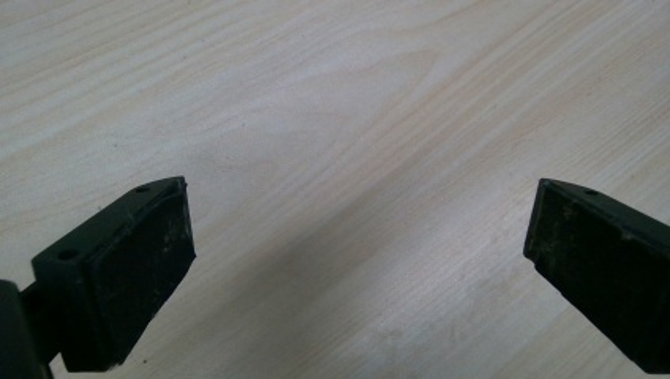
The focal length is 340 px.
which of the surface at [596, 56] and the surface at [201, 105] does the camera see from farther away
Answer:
the surface at [596, 56]
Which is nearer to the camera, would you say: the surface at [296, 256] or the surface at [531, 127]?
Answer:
the surface at [296, 256]
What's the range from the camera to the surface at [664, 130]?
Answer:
about 18.0 cm
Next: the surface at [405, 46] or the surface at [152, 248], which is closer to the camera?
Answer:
the surface at [152, 248]
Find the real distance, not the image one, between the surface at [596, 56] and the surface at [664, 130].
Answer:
about 5.3 cm
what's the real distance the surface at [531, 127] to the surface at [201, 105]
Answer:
about 15.7 cm
